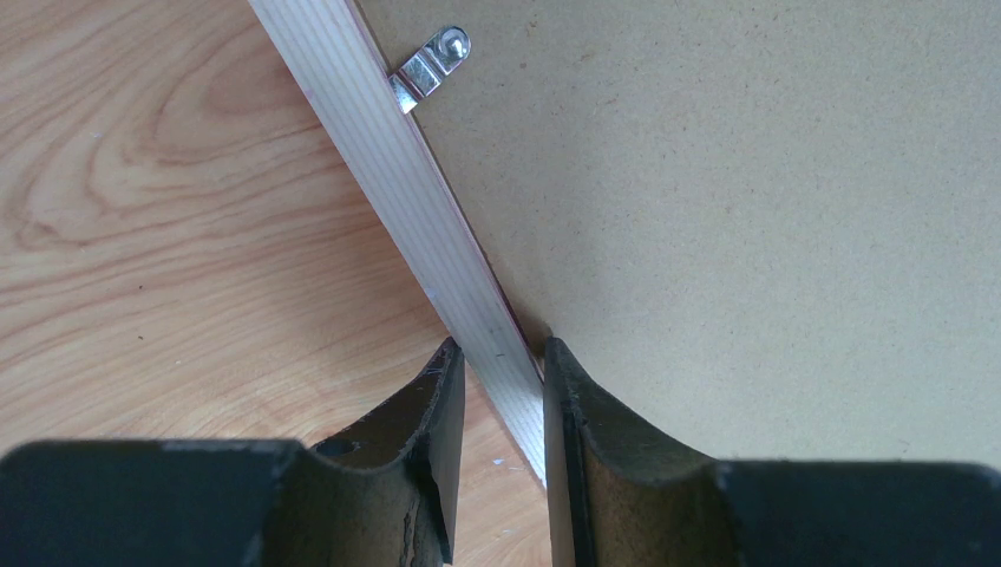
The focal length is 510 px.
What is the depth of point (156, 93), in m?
0.110
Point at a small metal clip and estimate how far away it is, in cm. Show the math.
Pixel: (436, 59)
Endpoints: (397, 96), (465, 33)
Apparent size = sqrt((465 - 397)^2 + (96 - 33)^2) = 93 px
True size ≈ 2.0 cm
Depth = focal length * true size / apparent size = 510 * 2.0 / 93 = 11.0 cm
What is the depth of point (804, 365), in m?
0.175
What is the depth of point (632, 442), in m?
0.077
